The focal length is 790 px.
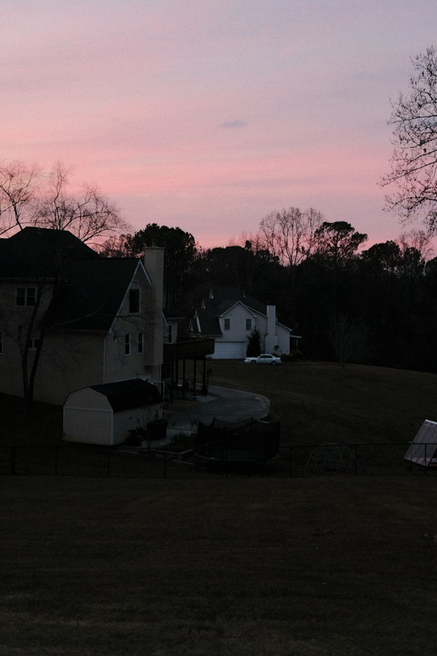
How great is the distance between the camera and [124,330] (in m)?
40.9

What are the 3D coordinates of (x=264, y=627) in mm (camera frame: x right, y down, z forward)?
(472, 3017, 8246)

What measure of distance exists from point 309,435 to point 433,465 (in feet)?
33.6

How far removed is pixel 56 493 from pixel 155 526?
6101 millimetres

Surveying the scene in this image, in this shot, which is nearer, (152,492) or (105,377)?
(152,492)

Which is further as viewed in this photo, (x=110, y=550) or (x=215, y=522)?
(x=215, y=522)

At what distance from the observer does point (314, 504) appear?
1693 cm

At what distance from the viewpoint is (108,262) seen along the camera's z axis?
140ft

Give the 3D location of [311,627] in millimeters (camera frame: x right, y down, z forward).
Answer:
(955, 3044, 8305)

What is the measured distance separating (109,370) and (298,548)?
2873cm

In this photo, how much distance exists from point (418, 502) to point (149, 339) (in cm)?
2705

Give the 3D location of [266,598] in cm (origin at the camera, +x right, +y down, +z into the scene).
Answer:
(55, 309, 933)

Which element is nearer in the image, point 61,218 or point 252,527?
point 252,527

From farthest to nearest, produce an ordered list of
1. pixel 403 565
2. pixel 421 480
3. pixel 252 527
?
pixel 421 480, pixel 252 527, pixel 403 565

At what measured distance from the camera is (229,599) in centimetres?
922

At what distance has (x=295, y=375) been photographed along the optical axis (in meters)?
65.7

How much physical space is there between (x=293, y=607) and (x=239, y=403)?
37.5 meters

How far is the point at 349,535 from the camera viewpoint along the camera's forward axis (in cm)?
1335

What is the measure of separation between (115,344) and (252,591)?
31406mm

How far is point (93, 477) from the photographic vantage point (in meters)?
25.8

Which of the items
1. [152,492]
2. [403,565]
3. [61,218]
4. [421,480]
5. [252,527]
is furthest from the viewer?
[61,218]

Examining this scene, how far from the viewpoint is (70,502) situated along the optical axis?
17.4 meters

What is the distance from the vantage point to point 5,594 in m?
9.39
